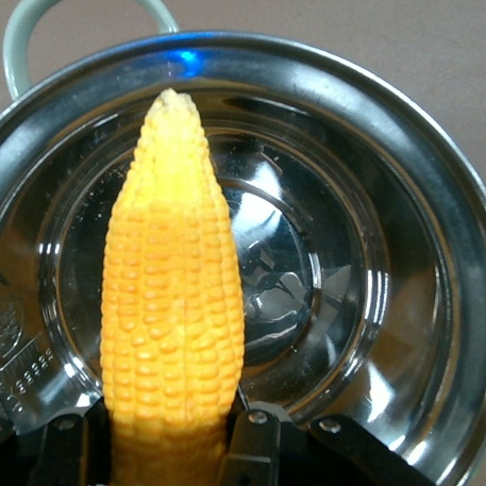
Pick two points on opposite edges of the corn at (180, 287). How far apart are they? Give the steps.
Real size ≈ 4.2 cm
Edges: (102, 287), (240, 287)
Apparent size = 240 - 102 = 138 px
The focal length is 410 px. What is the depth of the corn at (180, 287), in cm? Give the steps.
Distance = focal length * real size / apparent size = 410 * 4.2 / 138 = 12.5 cm
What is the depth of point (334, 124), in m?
0.157
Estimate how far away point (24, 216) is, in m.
0.180
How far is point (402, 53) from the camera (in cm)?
26.2
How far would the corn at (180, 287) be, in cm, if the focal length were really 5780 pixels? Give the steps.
Distance = focal length * real size / apparent size = 5780 * 4.2 / 138 = 175.9 cm
